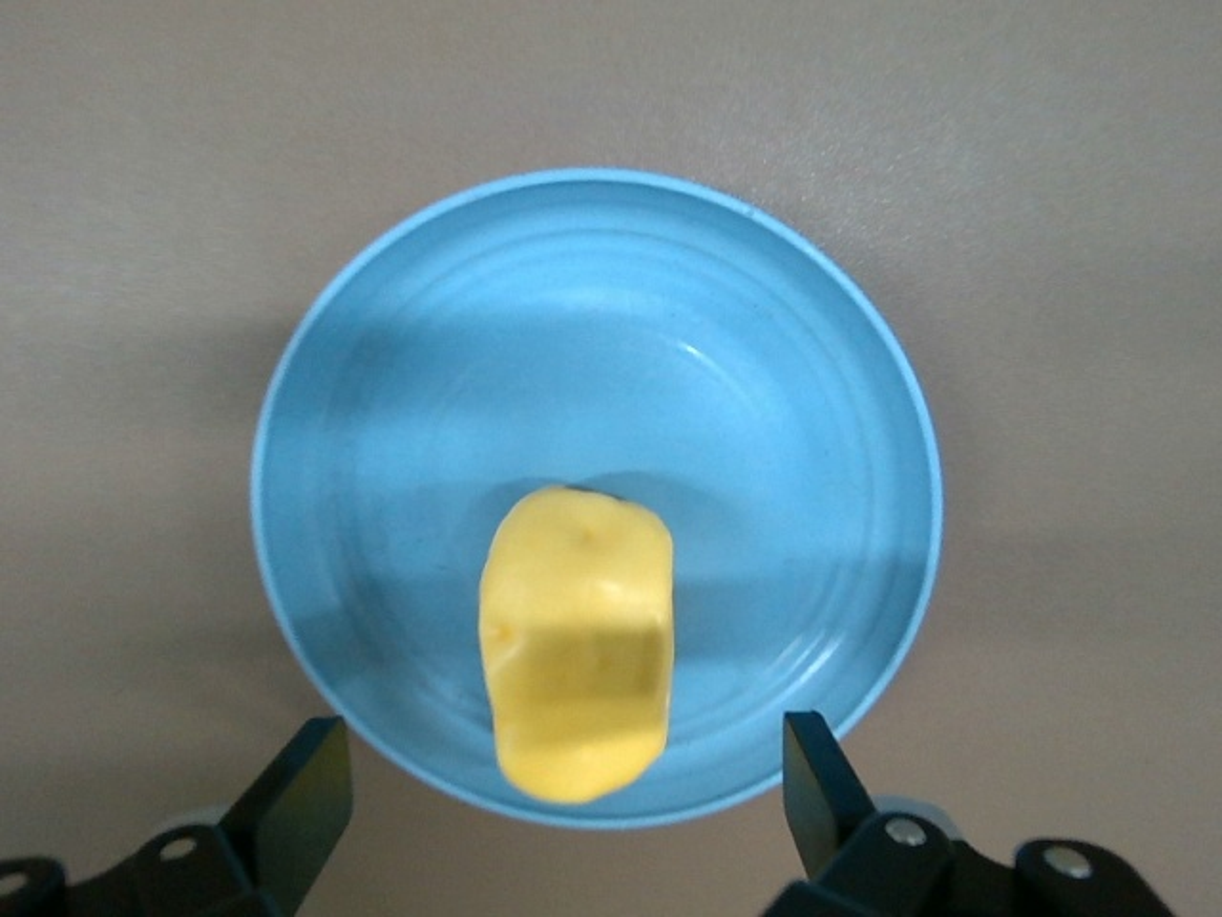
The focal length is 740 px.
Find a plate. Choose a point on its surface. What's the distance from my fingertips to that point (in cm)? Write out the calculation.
Where the fingertips would meet: pixel (566, 730), depth ≈ 16.4 cm
Plate: pixel (617, 333), depth ≈ 21.6 cm
Ahead = object depth − fingertip depth = 21.6 − 16.4 = 5.2 cm
Right of the fingertips ≈ 1.2 cm
Down from the fingertips ≈ -9.7 cm
Straight-line distance = √(ahead² + right² + down²) = √(5.2² + 1.2² + (-9.7)²) = 11.1 cm
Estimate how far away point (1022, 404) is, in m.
0.221
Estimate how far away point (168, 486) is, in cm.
23.9
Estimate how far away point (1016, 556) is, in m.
0.232
